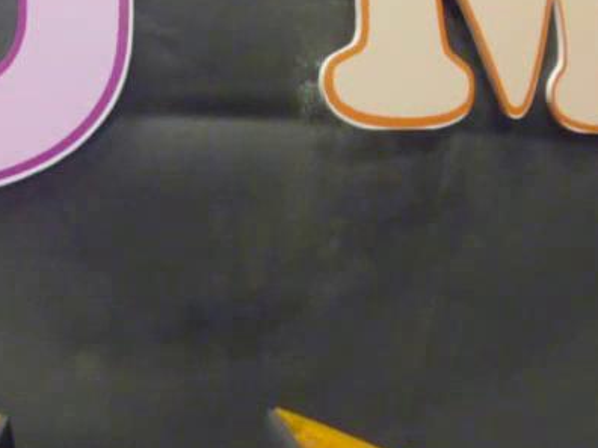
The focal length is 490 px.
Point x=254, y=98 from the black cloth wall located at x=151, y=272, distance?
A: 0.131 m B: 0.247 m
-> A
If I'm looking through this camera, how far away is point x=441, y=334?
A: 0.349 m B: 1.229 m C: 0.531 m D: 0.808 m
-> A
From where the camera stands, is point x=449, y=364 or the black cloth wall located at x=151, y=272 closer?
A: the black cloth wall located at x=151, y=272 B: point x=449, y=364
-> A
Estimate the distance between the camera and point x=254, y=98.
A: 0.508 m B: 0.951 m C: 0.272 m D: 1.781 m
-> C
Can you estimate how far point x=449, y=364 is from point x=3, y=24?
A: 0.204 m B: 0.404 m C: 1.580 m D: 0.799 m
-> B
How far is point x=3, y=24 from where the picture was taken?
A: 0.115 m B: 0.225 m
-> B
Point x=425, y=317 and point x=73, y=325: which one is nearer to the camera?
A: point x=425, y=317 B: point x=73, y=325
-> B
please estimate depth for point x=245, y=312
A: 0.164 m B: 0.304 m C: 0.564 m D: 1.047 m
-> B
